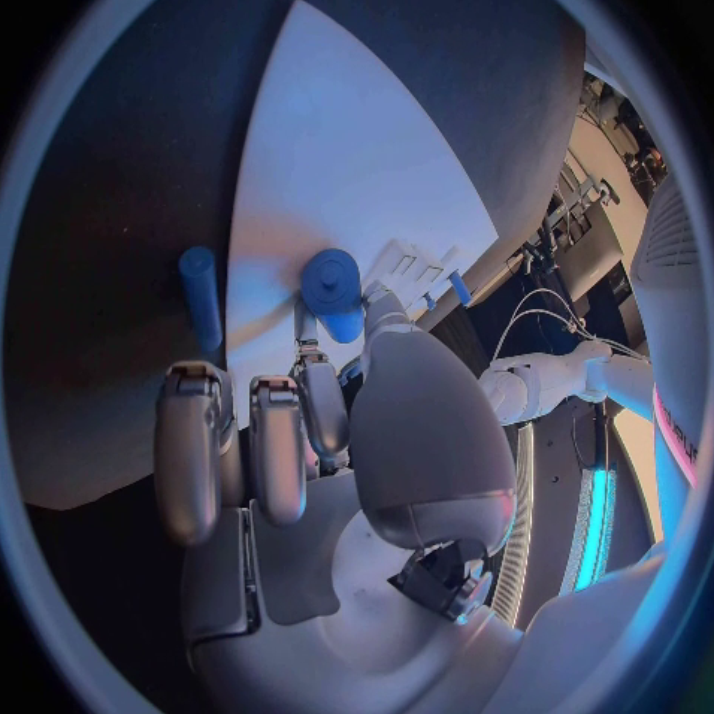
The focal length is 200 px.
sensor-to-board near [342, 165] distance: 72 millimeters.
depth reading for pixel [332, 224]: 99 millimeters.
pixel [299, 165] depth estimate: 62 millimeters.
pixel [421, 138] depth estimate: 77 millimeters.
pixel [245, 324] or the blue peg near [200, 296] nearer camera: The blue peg near [200, 296].
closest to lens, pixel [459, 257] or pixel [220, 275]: Pixel [220, 275].
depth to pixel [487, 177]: 131 millimeters.
